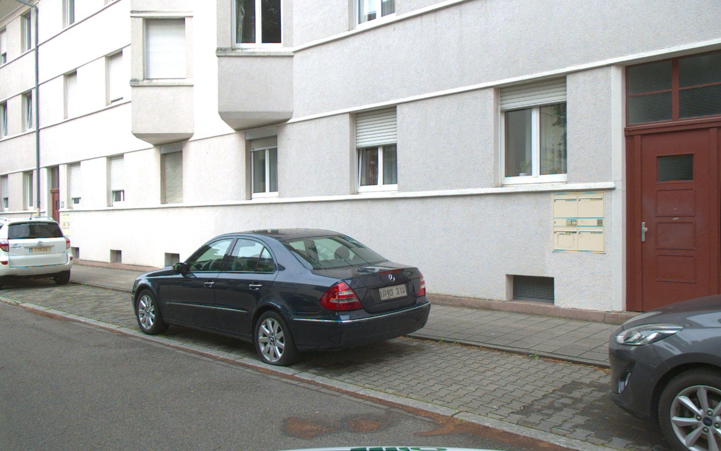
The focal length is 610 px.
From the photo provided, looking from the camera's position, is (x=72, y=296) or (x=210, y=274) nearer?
(x=210, y=274)

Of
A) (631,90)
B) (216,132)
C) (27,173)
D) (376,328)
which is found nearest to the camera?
(376,328)

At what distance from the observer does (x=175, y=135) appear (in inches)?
612

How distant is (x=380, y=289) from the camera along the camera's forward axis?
651cm

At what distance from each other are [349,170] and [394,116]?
1.37 meters

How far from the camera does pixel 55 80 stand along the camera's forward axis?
21880mm

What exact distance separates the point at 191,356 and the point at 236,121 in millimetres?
6611

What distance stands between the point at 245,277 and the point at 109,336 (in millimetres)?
2932

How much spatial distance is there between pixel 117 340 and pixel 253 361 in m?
2.63

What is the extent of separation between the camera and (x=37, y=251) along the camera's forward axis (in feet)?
48.7

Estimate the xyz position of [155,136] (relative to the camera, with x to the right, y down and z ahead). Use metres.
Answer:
(-5.43, -2.08, 15.59)

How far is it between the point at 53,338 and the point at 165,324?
1.54 meters

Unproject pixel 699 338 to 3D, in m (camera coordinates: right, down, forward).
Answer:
(2.15, 0.72, 3.93)

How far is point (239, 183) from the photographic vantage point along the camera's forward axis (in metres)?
14.2

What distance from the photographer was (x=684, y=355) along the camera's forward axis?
3.94 meters

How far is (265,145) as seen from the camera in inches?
540

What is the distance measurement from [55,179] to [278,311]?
19.7 m

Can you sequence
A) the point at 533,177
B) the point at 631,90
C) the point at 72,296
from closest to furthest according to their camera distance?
the point at 631,90 → the point at 533,177 → the point at 72,296

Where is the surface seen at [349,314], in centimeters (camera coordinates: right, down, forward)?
(-17, 92, 633)

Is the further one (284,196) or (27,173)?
(27,173)

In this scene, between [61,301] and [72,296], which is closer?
[61,301]

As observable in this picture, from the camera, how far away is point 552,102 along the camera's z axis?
9021 mm

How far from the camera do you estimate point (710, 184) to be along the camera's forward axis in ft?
25.0
